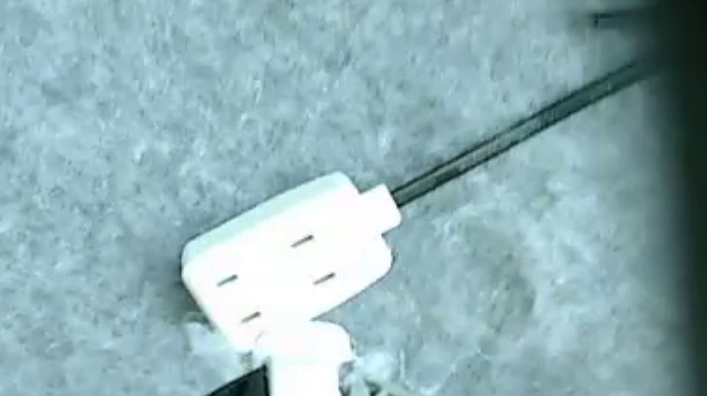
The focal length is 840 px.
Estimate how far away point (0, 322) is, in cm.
23.1
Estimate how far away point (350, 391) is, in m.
0.127
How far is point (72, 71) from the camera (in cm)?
20.8
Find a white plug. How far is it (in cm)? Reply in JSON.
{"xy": [300, 254], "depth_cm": 21.2}
